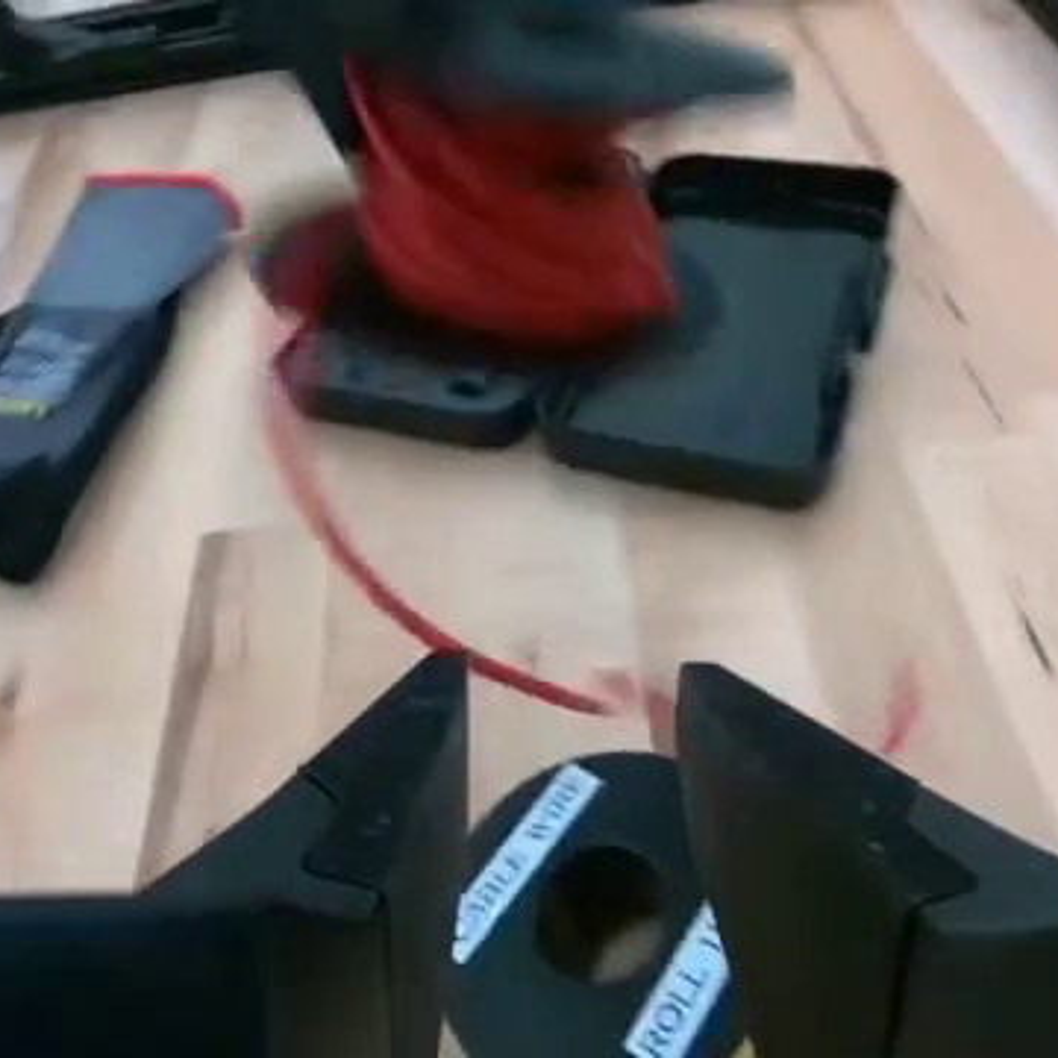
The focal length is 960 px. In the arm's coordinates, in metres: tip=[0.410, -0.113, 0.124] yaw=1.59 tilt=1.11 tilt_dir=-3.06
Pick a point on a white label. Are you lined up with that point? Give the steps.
White label: at (524, 865)
Spot straight below the gripper: (604, 962)
Offset right in the image ~ -0.014 m
Offset up in the image ~ 0.019 m
Image right, in the arm's axes = (cos(yaw), sin(yaw)) = (cos(1.59), sin(1.59)) = (-0.019, 1.000)
Image up, in the arm's axes = (-sin(yaw), cos(yaw)) = (-1.000, -0.019)
Move = offset right * image right + offset up * image up = -0.014 * (-0.019, 1.000) + 0.019 * (-1.000, -0.019) = (-0.019, -0.014) m
New position = tip + move = (0.410, -0.113) + (-0.019, -0.014) = (0.391, -0.127) m
Distance to move = sqrt((-0.019)**2 + (-0.014)**2) = 0.024 m
Lined up (within 0.02 m)? 0.024 >= 0.02, so no
